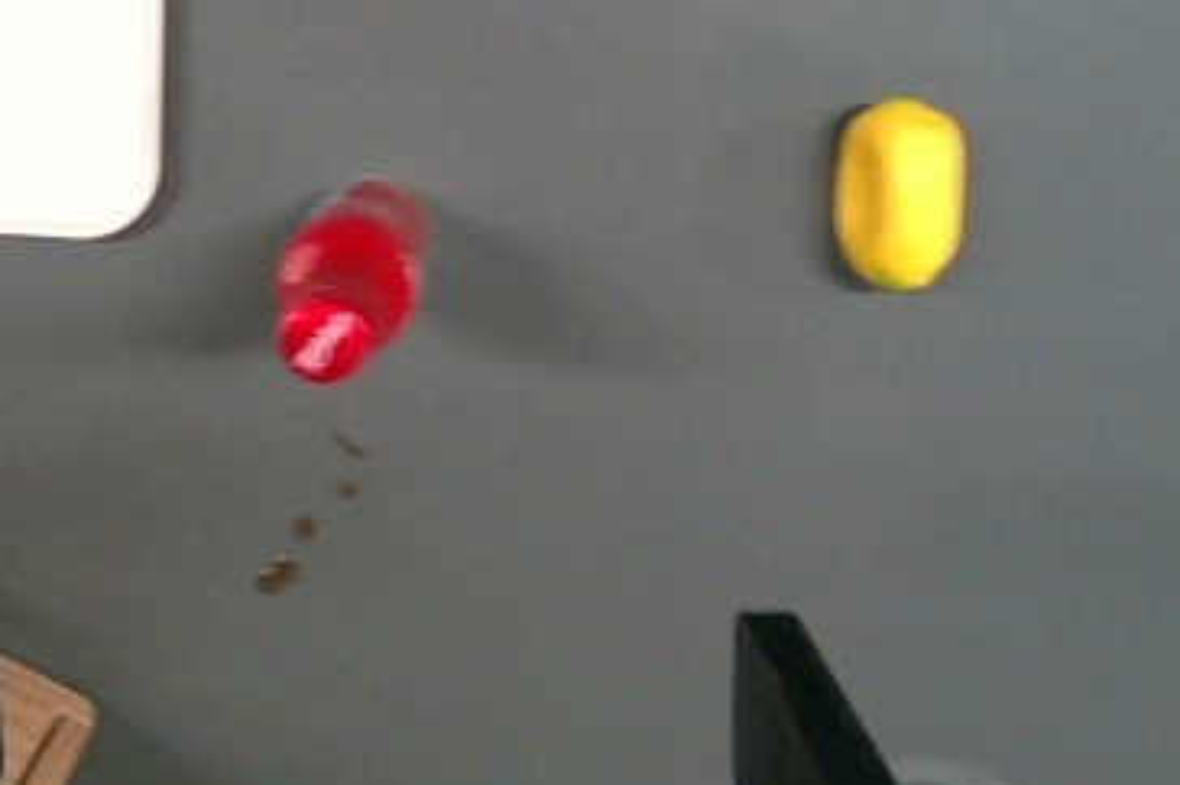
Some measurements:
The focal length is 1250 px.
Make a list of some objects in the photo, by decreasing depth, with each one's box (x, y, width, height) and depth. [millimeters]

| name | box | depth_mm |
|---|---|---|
| yellow object | [833, 97, 133, 195] | 512 |
| red bottle | [276, 178, 149, 205] | 411 |

